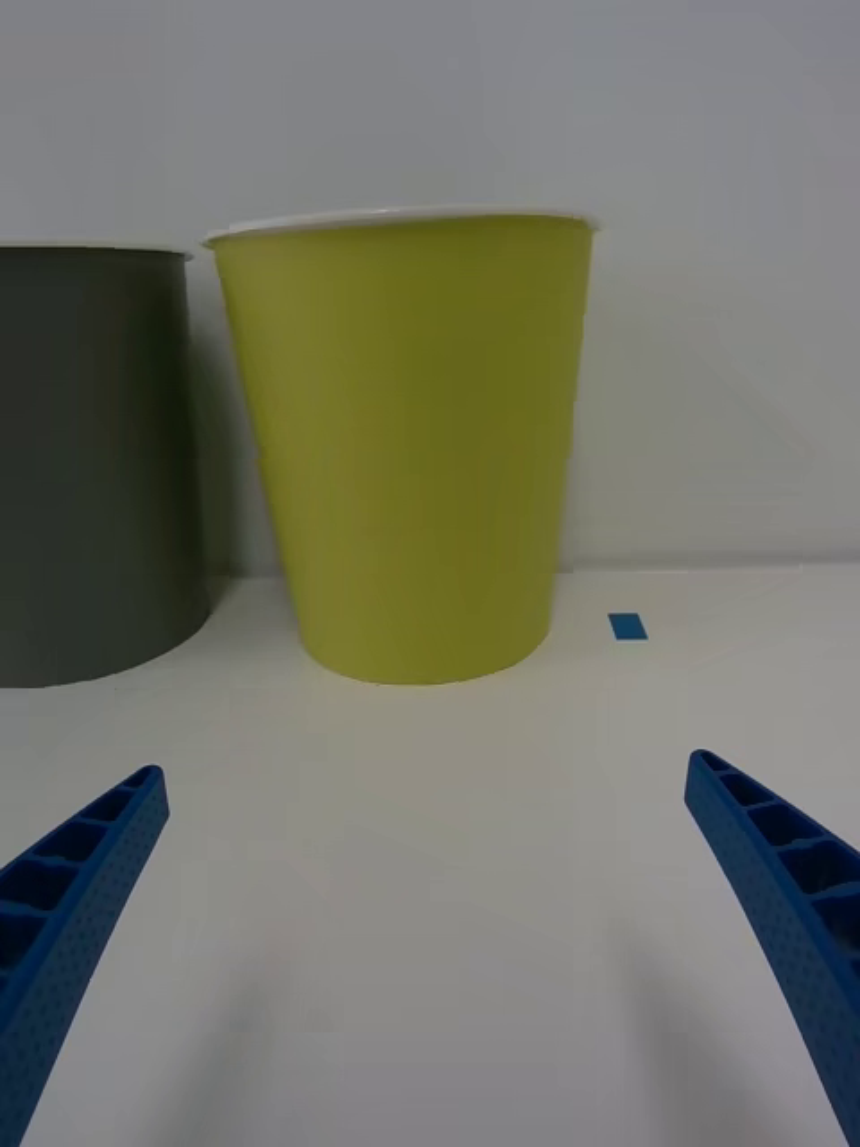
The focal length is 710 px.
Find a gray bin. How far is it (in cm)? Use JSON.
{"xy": [99, 524], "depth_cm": 38.3}
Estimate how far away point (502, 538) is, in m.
0.365
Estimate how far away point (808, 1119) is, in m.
0.174
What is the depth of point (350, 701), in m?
0.374
